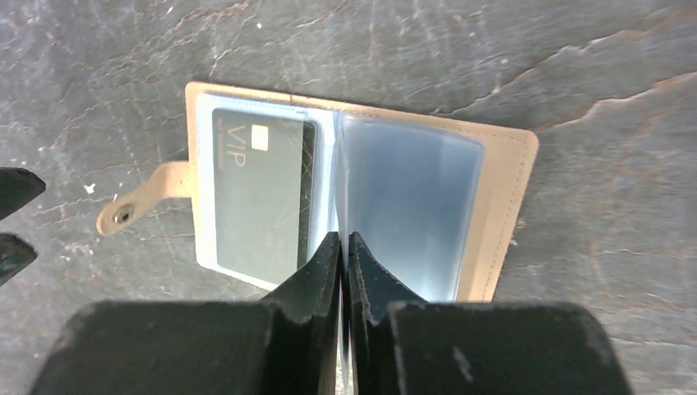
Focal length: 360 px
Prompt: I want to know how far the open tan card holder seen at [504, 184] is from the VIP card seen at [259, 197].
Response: 0.113 m

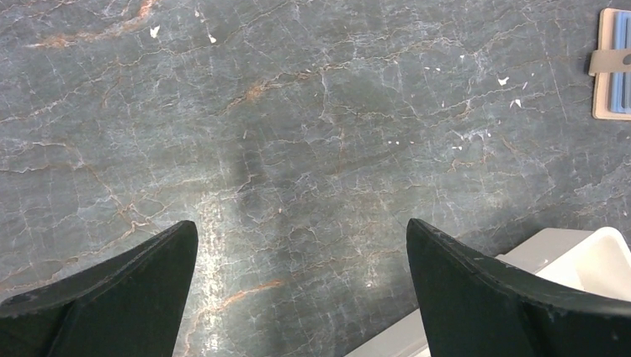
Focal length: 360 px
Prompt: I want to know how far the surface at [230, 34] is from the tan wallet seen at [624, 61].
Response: 0.340 m

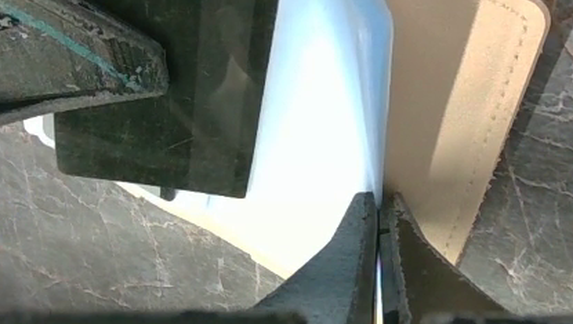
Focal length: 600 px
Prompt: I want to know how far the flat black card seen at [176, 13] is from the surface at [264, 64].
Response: 0.025 m

